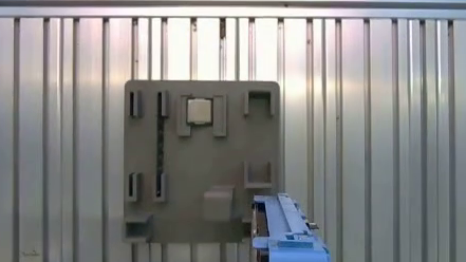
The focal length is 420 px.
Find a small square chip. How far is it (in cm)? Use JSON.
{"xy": [201, 112], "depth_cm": 55.5}
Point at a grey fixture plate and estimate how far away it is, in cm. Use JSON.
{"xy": [202, 160], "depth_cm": 56.2}
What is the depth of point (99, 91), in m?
0.567
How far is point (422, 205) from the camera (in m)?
0.579
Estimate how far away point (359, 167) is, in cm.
57.8
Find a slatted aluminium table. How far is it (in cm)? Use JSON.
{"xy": [401, 142], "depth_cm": 58.0}
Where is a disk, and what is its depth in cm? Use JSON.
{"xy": [283, 241], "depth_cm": 13.7}
